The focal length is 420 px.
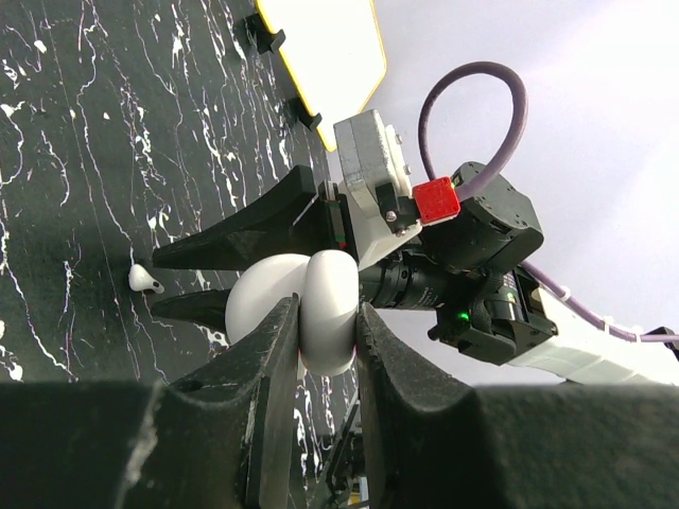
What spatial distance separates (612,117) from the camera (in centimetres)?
70.7

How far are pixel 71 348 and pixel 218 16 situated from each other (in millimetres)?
381

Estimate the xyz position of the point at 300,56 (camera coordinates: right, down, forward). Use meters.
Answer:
(-0.043, -0.279, 0.576)

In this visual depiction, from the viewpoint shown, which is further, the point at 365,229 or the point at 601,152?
the point at 601,152

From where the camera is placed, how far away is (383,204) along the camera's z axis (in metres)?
0.19

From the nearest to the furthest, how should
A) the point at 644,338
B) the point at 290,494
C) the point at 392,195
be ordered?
the point at 392,195 → the point at 644,338 → the point at 290,494

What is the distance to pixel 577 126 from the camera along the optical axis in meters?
0.72

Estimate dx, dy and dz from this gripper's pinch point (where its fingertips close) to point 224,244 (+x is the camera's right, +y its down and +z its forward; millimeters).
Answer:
(-67, -27, 118)

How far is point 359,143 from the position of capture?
19.3cm

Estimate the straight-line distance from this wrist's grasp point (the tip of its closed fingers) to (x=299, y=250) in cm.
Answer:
11.6

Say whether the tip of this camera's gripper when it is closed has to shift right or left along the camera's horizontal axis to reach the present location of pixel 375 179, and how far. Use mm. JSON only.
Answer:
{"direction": "right", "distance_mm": 21}

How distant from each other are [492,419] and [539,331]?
1.019ft

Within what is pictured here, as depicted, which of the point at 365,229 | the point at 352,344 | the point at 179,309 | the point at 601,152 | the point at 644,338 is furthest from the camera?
the point at 601,152

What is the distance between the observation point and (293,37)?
550 millimetres

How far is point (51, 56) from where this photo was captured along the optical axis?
23.1 centimetres

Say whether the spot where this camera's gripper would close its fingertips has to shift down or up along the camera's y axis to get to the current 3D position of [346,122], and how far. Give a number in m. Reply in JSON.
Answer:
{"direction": "up", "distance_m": 0.083}

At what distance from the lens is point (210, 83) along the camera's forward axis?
40.3cm

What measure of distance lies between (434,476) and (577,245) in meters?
0.83

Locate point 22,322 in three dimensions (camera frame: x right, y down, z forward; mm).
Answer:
(-145, 31, 193)

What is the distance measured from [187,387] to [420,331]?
0.84 metres

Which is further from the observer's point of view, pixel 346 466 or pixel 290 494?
pixel 346 466

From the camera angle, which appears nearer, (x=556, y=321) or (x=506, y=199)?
(x=506, y=199)

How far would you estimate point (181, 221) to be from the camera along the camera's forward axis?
32.5 cm

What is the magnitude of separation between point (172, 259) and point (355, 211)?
126 mm

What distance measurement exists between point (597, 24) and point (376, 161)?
749mm

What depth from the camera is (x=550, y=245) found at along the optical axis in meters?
0.77

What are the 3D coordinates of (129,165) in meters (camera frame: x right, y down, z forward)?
(-0.136, -0.062, 0.279)
